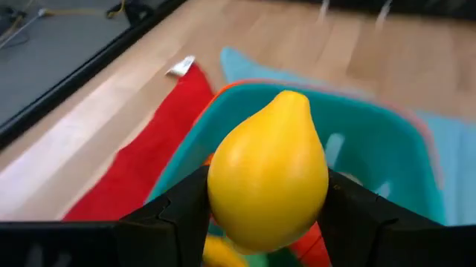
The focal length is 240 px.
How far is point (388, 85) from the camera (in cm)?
33.8
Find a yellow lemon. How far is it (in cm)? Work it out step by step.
Pixel: (268, 170)
Edge pixels: (248, 118), (287, 244)
Size in the image = √((287 - 248)² + (244 - 118)²) = 132 px
Physical size ≈ 4.3 cm
Depth = focal length · physical size / size in the image = 240 · 4.3 / 132 = 7.8 cm
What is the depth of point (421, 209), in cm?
14.1
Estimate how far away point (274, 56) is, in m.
0.401
